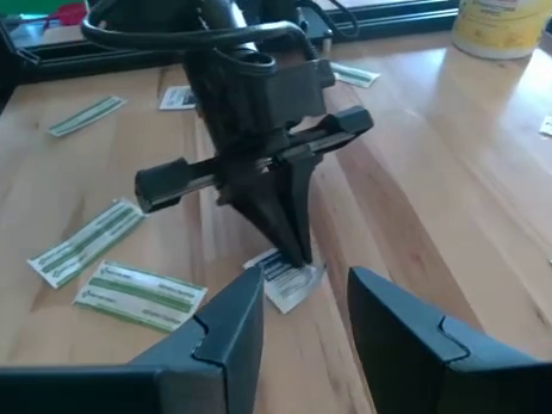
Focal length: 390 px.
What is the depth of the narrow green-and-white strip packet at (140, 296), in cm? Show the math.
True span ~ 3.8 cm
Edge pixels: (133, 321), (147, 272)
Span in pixels = sqrt((147 - 133)**2 + (321 - 272)**2) = 51 px
Depth = focal length * true span / span in pixels = 390 * 3.8 / 51 = 29.1 cm
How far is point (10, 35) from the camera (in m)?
0.477
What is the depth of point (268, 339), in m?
0.250
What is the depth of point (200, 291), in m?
0.276
